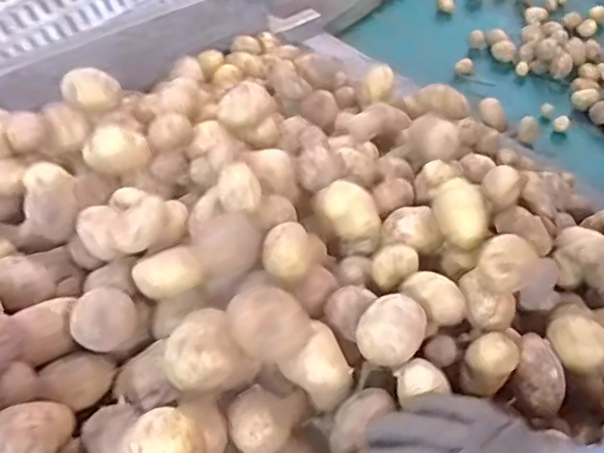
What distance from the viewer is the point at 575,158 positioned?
3.125 ft

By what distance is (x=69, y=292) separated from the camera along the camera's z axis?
53.5cm

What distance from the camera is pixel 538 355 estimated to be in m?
0.44

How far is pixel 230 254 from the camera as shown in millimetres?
476

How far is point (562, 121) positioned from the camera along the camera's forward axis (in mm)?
929

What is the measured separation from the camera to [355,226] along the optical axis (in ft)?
1.73

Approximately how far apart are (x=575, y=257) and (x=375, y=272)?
19.1 centimetres

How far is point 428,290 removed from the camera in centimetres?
45.3

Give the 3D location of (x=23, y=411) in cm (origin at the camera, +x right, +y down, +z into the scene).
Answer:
(-14.9, 10.1, 41.2)

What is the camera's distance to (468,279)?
0.47m

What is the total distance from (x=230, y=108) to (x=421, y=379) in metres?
0.31

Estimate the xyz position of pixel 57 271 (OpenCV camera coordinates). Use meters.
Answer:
(-0.188, 0.031, 0.566)

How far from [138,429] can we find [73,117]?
350 mm

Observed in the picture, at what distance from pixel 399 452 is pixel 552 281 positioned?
0.823 ft

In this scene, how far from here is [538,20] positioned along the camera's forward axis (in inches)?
42.44

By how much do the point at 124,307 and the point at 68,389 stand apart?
63 mm

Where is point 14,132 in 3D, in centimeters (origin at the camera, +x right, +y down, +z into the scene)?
(-25.2, -9.2, 62.7)
